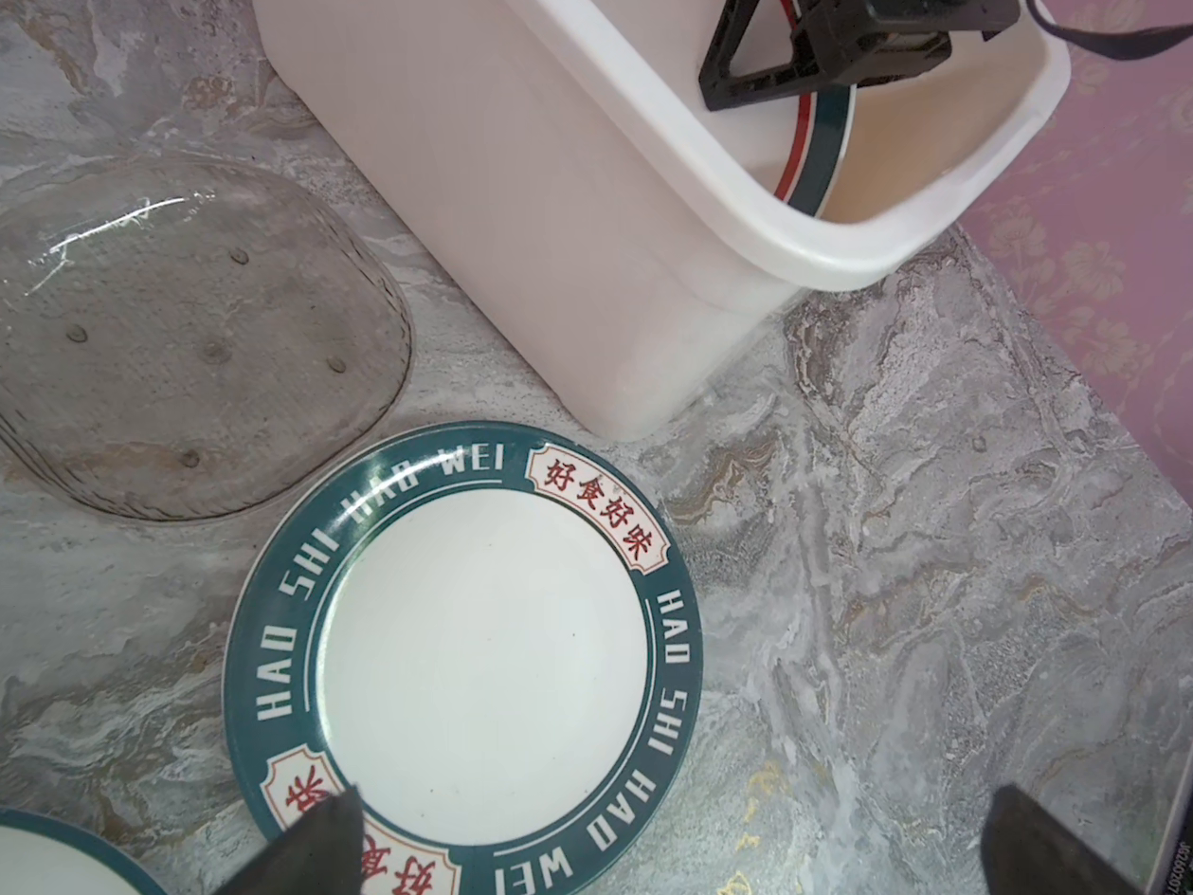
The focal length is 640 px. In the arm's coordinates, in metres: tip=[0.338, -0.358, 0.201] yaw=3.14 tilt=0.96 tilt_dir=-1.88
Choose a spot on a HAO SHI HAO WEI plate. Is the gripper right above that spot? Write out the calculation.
HAO SHI HAO WEI plate: pixel (479, 681)
Going straight down, the gripper lands at: (489, 793)
Gap right in the image: about -0.009 m
Gap up in the image: about 0.039 m
Image right, in the arm's axes = (cos(yaw), sin(yaw)) = (cos(3.14), sin(3.14)) = (-1.000, 0.002)
Image up, in the arm's axes = (-sin(yaw), cos(yaw)) = (-0.002, -1.000)
Move = gap right * image right + gap up * image up = -0.009 * (-1.000, 0.002) + 0.039 * (-0.002, -1.000) = (0.009, -0.039) m
Goal = tip + move = (0.338, -0.358) + (0.009, -0.039) = (0.347, -0.397) m
Length of the move = sqrt(0.009^2 + (-0.039)^2) = 0.040 m
Lined up (within 0.02 m)? 0.040 >= 0.02, so no
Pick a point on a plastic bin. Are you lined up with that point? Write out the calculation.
Plastic bin: pixel (516, 196)
Going straight down, the gripper lands at: (489, 793)
Gap right in the image: about -0.026 m (measured in the arm's xy plane; from this camera angle, the point appears right of the landing spot)
Gap up in the image: about 0.188 m
Image right, in the arm's axes = (cos(yaw), sin(yaw)) = (cos(3.14), sin(3.14)) = (-1.000, 0.002)
Image up, in the arm's axes = (-sin(yaw), cos(yaw)) = (-0.002, -1.000)
Move = gap right * image right + gap up * image up = -0.026 * (-1.000, 0.002) + 0.188 * (-0.002, -1.000) = (0.026, -0.188) m
Goal = tip + move = (0.338, -0.358) + (0.026, -0.188) = (0.364, -0.546) m
Length of the move = sqrt(0.026^2 + (-0.188)^2) = 0.190 m
Lined up (within 0.02 m)? 0.190 >= 0.02, so no
